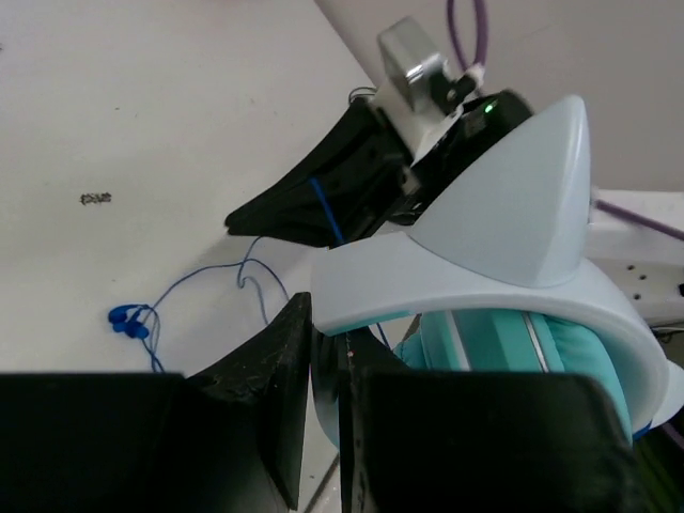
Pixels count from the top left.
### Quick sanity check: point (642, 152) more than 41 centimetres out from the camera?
yes

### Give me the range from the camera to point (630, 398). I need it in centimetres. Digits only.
12.3

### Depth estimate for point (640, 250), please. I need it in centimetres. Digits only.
36.4

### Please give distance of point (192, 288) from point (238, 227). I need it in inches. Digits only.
7.3

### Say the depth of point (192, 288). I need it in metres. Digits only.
0.446

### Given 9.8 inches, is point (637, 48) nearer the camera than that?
no

